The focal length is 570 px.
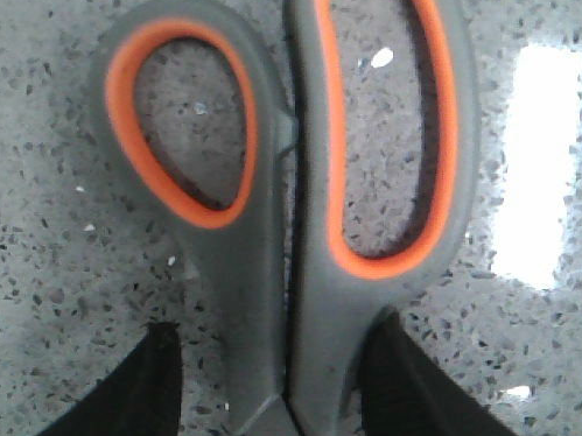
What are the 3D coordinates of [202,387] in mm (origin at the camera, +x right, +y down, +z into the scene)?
(-20, 38, 130)

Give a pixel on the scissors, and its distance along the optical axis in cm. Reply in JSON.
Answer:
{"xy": [288, 180], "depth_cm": 11.7}

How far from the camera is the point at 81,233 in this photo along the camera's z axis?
0.421 ft

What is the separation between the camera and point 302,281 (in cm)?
11.3

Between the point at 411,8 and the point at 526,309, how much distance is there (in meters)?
0.065

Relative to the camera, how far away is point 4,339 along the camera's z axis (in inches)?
5.26

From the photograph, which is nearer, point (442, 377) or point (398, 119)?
point (442, 377)

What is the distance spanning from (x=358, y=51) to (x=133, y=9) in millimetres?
46

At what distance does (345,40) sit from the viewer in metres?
0.117

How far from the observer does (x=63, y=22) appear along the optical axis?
123mm

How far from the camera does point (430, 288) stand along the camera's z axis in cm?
12.1

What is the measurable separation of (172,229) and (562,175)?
0.079 metres

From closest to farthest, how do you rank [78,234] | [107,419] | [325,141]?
[107,419] → [325,141] → [78,234]

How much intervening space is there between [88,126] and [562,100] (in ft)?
0.323

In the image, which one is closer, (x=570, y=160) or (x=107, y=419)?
(x=107, y=419)

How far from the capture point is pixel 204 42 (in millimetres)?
120

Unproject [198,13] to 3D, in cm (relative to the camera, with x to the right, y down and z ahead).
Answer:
(-1.8, -3.9, 11.0)

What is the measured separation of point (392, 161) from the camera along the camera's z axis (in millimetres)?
119
